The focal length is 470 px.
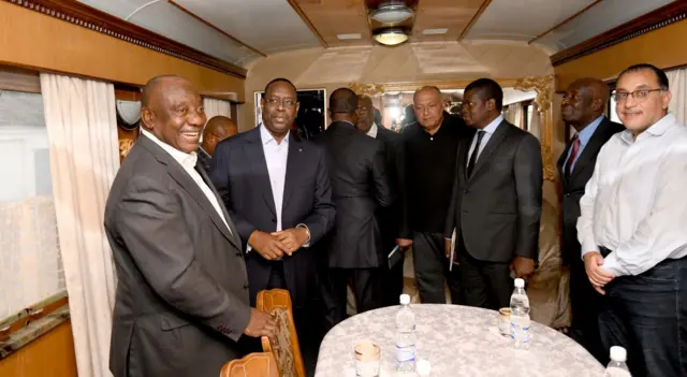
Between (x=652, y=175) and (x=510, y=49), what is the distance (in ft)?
11.4

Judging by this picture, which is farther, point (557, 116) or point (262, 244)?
point (557, 116)

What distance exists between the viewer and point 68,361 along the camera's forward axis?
8.29 feet

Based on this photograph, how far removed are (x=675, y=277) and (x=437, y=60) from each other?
3.72 meters

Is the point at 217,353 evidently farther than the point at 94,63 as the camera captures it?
No

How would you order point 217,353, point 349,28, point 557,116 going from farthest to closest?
point 557,116, point 349,28, point 217,353

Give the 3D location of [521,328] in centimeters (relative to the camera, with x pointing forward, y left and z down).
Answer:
(170, -64, 50)

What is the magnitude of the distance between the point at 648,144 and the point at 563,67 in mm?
3081

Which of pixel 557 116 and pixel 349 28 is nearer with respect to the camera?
pixel 349 28

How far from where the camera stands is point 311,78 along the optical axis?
544cm

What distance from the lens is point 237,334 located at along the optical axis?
1672 millimetres

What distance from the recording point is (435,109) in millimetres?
3205

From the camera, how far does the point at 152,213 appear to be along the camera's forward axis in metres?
1.54

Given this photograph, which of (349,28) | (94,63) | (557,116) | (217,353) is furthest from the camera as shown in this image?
(557,116)

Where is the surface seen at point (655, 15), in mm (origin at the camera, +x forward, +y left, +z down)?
(3031, -2008, -1113)

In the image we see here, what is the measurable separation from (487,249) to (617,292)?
76 cm

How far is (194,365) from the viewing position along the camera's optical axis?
5.66 ft

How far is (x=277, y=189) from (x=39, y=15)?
1404 millimetres

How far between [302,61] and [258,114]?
2.64 ft

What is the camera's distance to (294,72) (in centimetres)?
545

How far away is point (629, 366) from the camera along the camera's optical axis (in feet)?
7.52

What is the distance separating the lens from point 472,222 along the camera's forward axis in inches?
113

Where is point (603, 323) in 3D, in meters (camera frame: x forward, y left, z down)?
(2.39, -1.32, 0.69)
